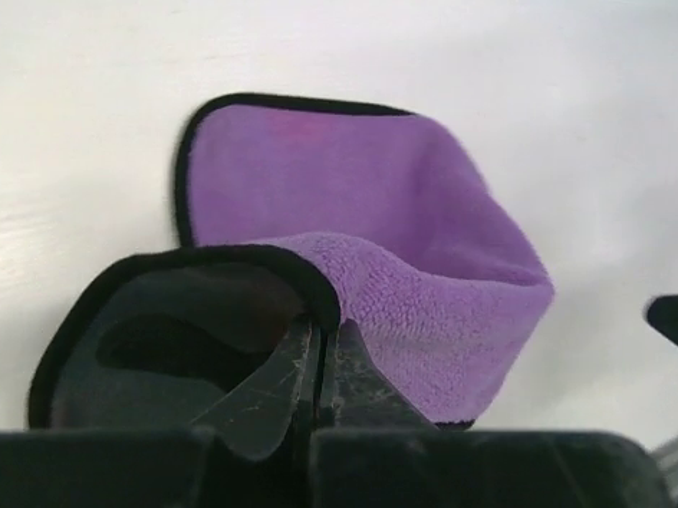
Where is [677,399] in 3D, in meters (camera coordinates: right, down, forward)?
(0.265, 0.114, 0.428)

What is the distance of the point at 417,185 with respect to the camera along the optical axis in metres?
0.321

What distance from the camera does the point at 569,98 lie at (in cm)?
40.1

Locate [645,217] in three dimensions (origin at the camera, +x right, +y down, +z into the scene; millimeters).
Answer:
(236, -28, 426)

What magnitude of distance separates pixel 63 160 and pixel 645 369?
41.1 centimetres

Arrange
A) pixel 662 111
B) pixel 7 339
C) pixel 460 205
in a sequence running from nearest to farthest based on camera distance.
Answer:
pixel 7 339 → pixel 460 205 → pixel 662 111

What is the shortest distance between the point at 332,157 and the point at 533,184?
0.497 ft

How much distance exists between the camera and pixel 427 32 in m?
0.354

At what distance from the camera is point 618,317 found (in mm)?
407

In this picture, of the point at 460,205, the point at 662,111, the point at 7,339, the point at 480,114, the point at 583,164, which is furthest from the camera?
the point at 662,111

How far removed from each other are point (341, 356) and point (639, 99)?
42.3cm

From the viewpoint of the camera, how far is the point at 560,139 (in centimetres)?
39.5

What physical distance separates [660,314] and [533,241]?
0.151 m

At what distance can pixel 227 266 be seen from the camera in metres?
0.154

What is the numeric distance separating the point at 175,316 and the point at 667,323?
7.62 inches

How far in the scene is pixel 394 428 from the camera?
0.250ft

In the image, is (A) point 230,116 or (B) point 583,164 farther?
(B) point 583,164

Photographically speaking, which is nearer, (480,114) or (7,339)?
(7,339)

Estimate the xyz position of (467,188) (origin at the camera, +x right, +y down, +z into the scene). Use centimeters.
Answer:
(6.9, -3.5, 30.1)

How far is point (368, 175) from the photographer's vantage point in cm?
31.8

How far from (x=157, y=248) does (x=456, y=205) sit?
0.154 meters

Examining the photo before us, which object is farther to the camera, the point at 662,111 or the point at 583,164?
the point at 662,111

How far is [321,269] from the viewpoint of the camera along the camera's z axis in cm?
15.0
